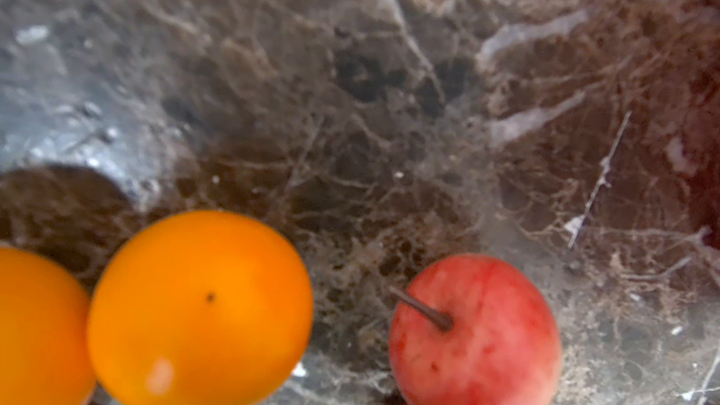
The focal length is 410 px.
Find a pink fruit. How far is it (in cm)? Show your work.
Location: (478, 374)
Endpoints: (401, 304), (553, 395)
Size in pixels = √((553 − 401)² + (395 − 304)²) = 177 px
True size ≈ 3.3 cm
Depth = focal length × true size ÷ size in pixels = 410 × 3.3 ÷ 177 = 7.6 cm
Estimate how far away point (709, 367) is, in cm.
16.3
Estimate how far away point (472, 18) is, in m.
0.076
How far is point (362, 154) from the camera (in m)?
0.082
